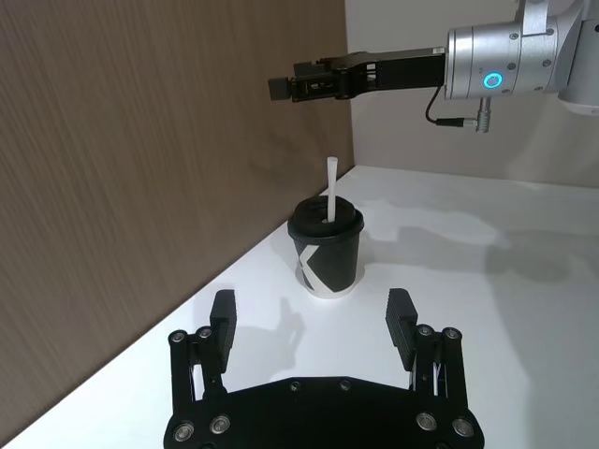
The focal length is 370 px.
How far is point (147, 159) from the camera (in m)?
0.408
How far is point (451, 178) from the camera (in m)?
0.751
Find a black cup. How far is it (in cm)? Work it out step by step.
Position in the image: (328, 245)
Edge pixels: (294, 241), (358, 251)
Size in the image = sqrt((358 - 294)^2 + (251 - 241)^2) = 65 px
Real size ≈ 7.7 cm
Distance = focal length * real size / size in the image = 370 * 7.7 / 65 = 43.8 cm
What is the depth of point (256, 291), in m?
0.493
